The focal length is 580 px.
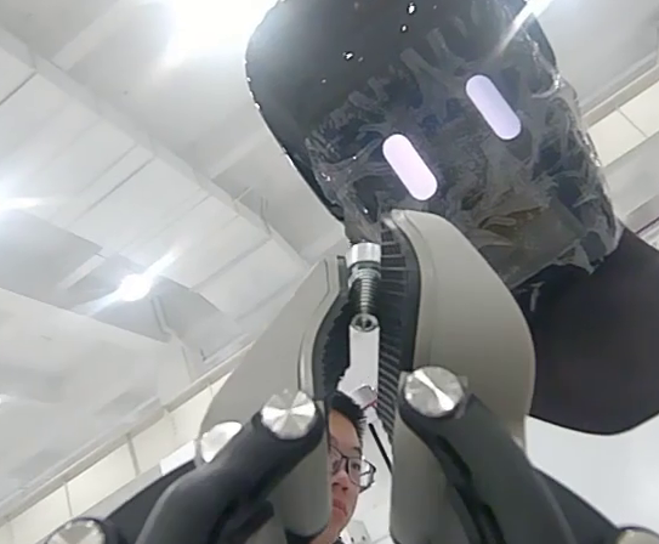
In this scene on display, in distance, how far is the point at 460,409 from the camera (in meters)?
0.086

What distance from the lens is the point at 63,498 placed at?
5230 millimetres

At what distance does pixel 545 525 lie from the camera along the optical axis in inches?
2.78

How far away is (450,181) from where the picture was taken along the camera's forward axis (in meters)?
0.296

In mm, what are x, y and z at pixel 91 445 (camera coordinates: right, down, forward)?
(-2077, 1554, 5267)

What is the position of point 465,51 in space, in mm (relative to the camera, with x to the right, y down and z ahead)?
(72, -111, 286)

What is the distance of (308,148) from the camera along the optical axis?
1.037 ft

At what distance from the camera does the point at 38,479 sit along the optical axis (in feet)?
17.567

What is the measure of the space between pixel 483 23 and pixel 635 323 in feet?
0.552

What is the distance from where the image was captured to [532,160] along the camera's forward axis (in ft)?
0.947

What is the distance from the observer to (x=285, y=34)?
0.982 ft

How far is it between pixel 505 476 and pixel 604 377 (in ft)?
0.746

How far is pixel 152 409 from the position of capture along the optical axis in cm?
517.0

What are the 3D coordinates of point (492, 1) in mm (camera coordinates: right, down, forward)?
(87, -138, 288)
